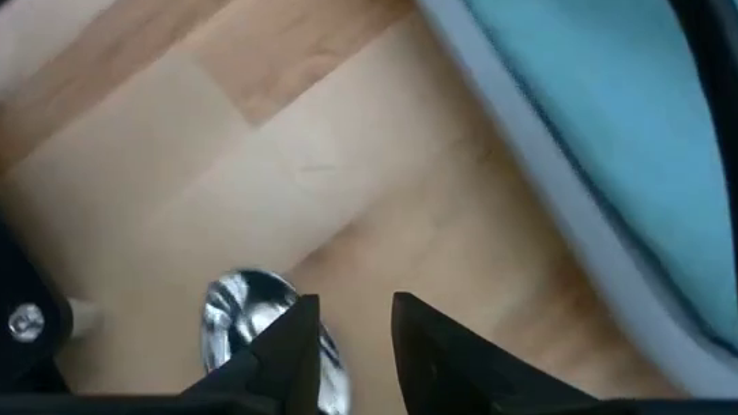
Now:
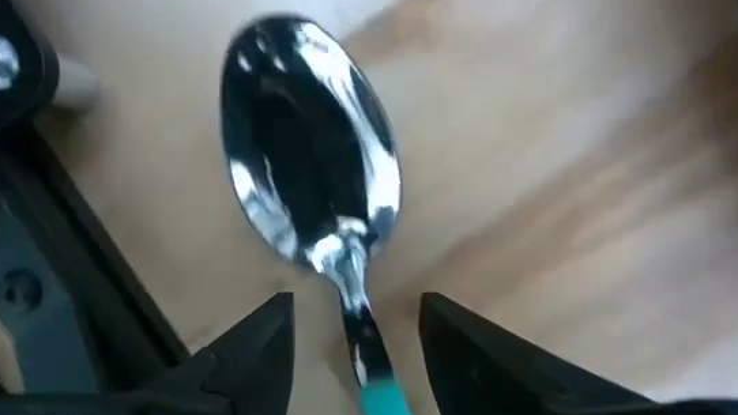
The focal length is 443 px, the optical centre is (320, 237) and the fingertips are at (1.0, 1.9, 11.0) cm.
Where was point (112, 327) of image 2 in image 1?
out of view
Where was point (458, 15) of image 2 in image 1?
[376, 246]
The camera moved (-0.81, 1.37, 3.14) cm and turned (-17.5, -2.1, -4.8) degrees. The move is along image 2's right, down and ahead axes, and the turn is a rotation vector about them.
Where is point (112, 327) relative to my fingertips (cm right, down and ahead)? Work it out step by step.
Match in image 1: out of view, so can't triangulate
Estimated depth ≈ 10.3 cm
Right of the camera = (x − centre x) × depth / focal length = (112 − 320) × 10.3 / 443 = -4.8 cm
Down from the camera = (y − centre y) × depth / focal length = (327 − 237) × 10.3 / 443 = 2.1 cm
Offset = (right, down, depth) − fingertips = (-4.8, 2.1, 10.3) − (1.0, 1.9, 11.0) = (-5.8, 0.2, -0.7) cm
Would the fingertips close on that exact spot? no
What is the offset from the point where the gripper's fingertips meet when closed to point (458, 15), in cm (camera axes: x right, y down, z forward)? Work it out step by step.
Match in image 1: (376, 246)
Lens distortion: small
Without the rotation = (376, 246) rotated by (17.5, 2.1, 4.8) degrees = (400, 113)
Parallax in y = 113 − 15 = 98 px
Pixels from centre = 113 − 237 = -124 px
Depth = (focal length × move down − pixels from centre × move ahead) / parallax = (443 × 1.37 − (-124) × 3.14) / 98 = (606.91 − (-389.36)) / 98 = 996.27 / 98 = 10.2 cm
Right of the camera = (x − centre x) × depth / focal length = (458 − 320) × 10.2 / 443 = 3.2 cm
Down from the camera = (y − centre y) × depth / focal length = (15 − 237) × 10.2 / 443 = -5.1 cm
Offset = (right, down, depth) − fingertips = (3.2, -5.1, 10.2) − (1.0, 1.9, 11.0) = (2.2, -7.0, -0.8) cm
Would the fingertips close on that exact spot? no
